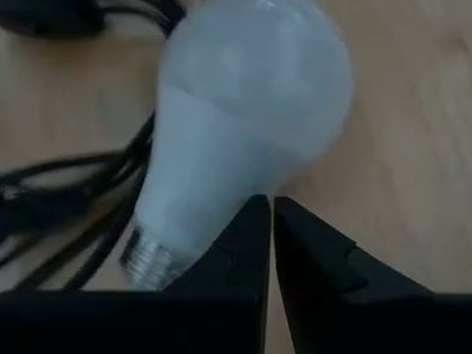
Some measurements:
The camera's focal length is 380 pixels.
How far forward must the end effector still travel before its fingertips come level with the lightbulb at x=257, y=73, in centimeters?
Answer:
1.3 centimeters
